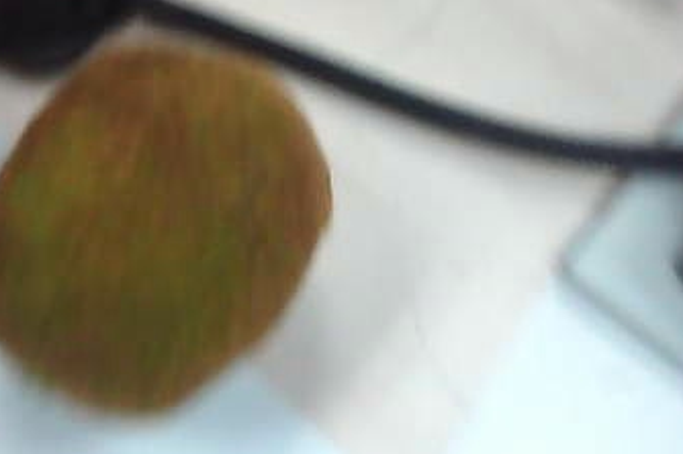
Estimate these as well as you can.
i wonder if the kiwi located at column 154, row 219 is wider than 10 centimetres
1) No 2) Yes
Answer:
1)
How far away from the viewer does the kiwi located at column 154, row 219 sit?
1) 14.6 centimetres 2) 8.8 centimetres
Answer:
1)
